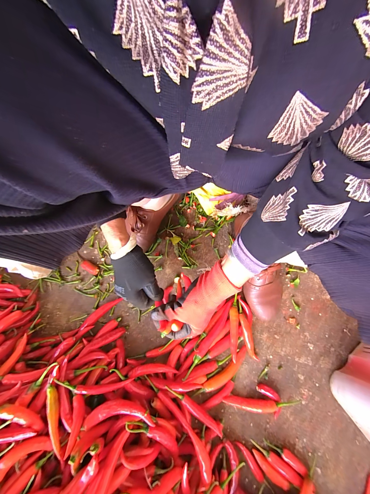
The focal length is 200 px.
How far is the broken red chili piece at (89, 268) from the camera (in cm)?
47.2
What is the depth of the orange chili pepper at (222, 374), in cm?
41.7
